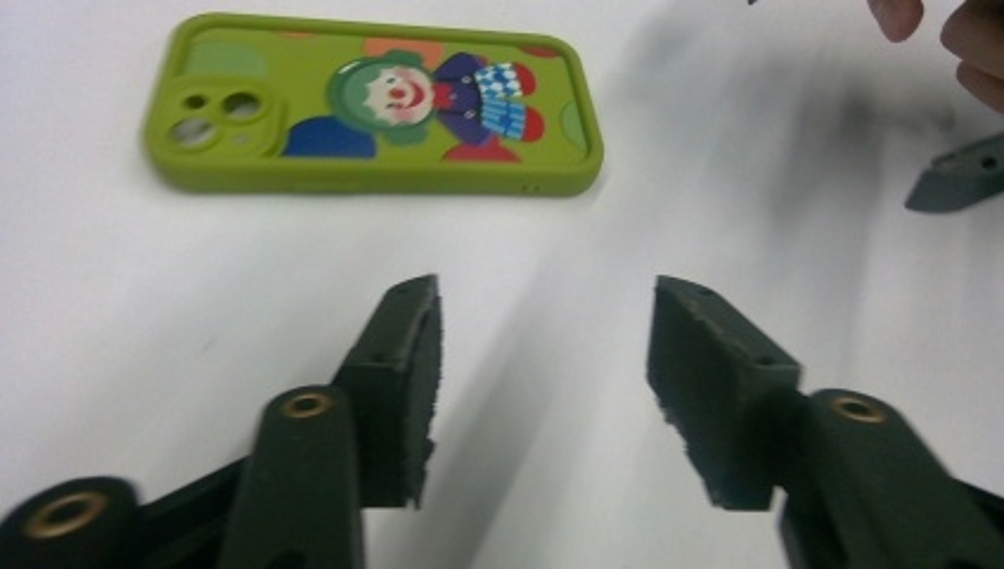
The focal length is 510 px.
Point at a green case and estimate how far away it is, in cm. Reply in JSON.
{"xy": [304, 105], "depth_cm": 17.2}
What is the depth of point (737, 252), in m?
0.185
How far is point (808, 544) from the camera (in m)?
0.061
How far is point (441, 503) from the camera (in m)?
0.127
